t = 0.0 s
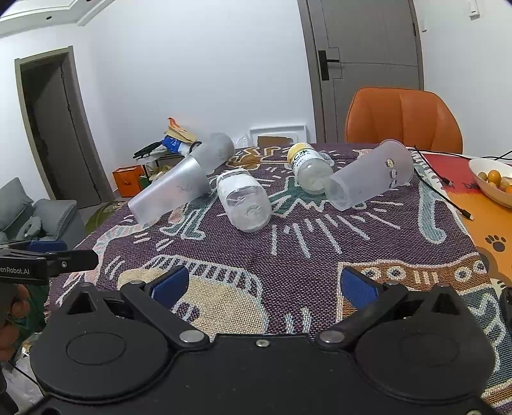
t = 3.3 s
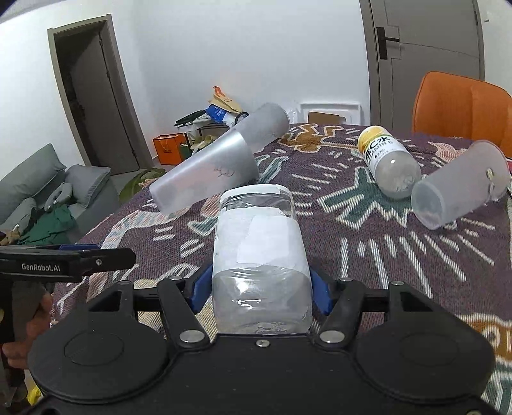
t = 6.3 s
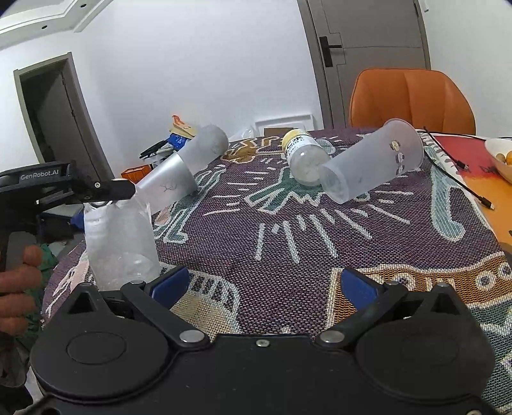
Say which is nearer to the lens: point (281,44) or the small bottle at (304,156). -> the small bottle at (304,156)
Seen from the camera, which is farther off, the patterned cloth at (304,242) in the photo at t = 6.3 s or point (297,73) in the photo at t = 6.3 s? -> point (297,73) in the photo at t = 6.3 s
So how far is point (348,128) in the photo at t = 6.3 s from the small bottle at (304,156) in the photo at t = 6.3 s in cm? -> about 30 centimeters
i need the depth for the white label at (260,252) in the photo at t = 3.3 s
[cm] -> about 12 centimeters
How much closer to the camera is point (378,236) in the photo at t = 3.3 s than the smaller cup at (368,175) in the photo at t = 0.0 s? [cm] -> 10 centimeters
